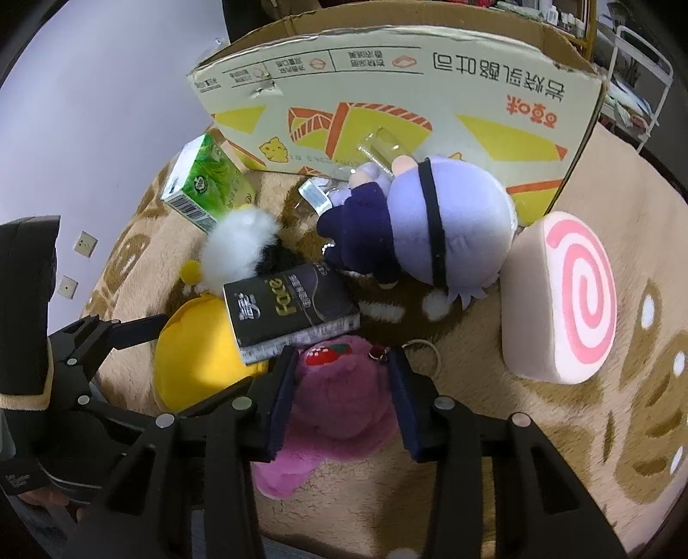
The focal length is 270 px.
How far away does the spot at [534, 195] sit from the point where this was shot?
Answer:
11.4 cm
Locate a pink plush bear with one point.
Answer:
[335, 408]
